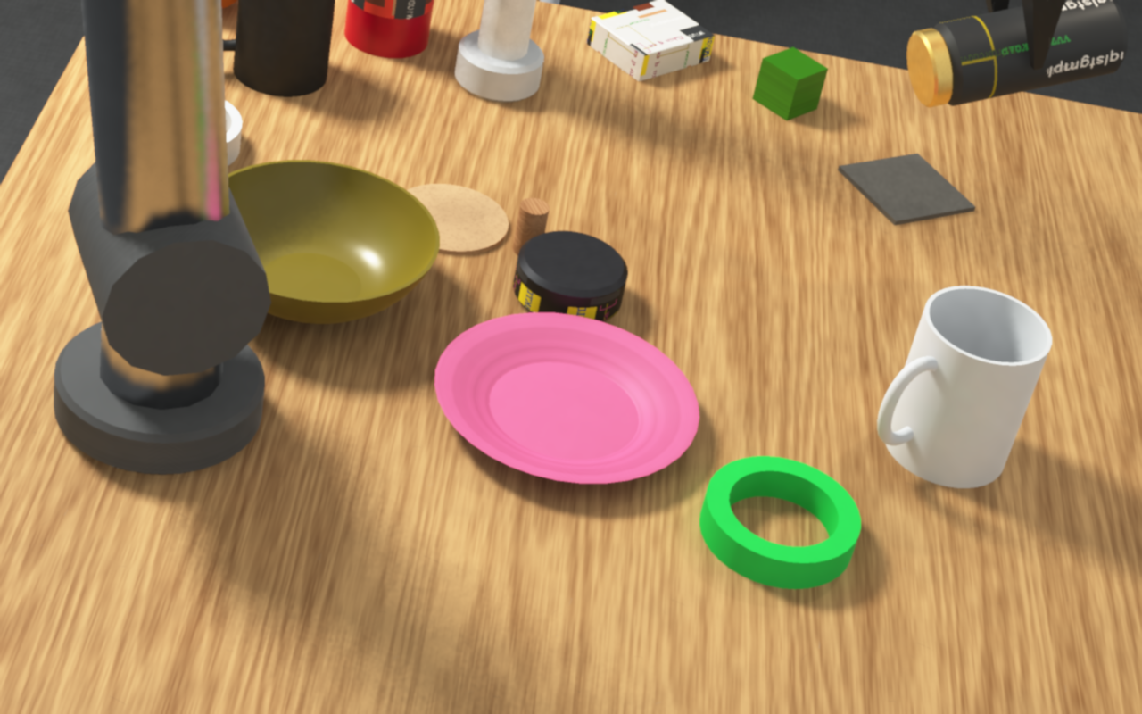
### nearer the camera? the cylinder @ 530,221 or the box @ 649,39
the cylinder

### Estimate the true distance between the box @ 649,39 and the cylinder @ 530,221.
0.35 meters

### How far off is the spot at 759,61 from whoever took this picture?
1.95 meters

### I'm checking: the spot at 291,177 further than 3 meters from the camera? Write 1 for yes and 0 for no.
0

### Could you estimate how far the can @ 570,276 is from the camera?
1.55 meters

